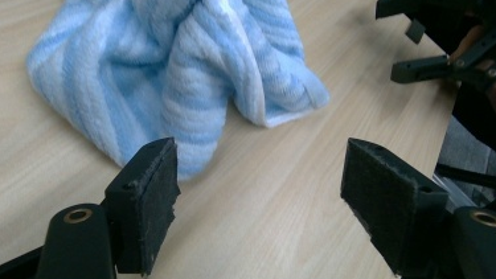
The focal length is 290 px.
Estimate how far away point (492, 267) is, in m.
0.049
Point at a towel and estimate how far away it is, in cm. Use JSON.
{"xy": [173, 66], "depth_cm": 12.9}
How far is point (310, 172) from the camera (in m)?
0.205
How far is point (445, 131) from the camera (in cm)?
29.6
